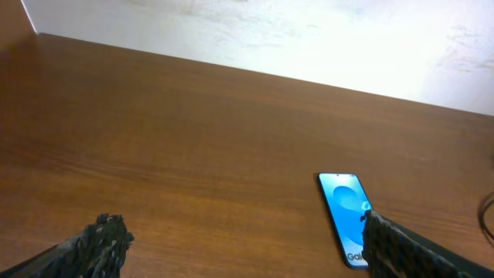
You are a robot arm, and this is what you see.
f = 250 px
To center the gripper on the phone at 345,197, go left or right?
A. right
B. left

A. right

How much further along its pointing direction must the tool tip go to reach the level of the phone at 345,197?
A. 0.08 m
B. 0.26 m
C. 0.12 m
D. 0.17 m

B. 0.26 m

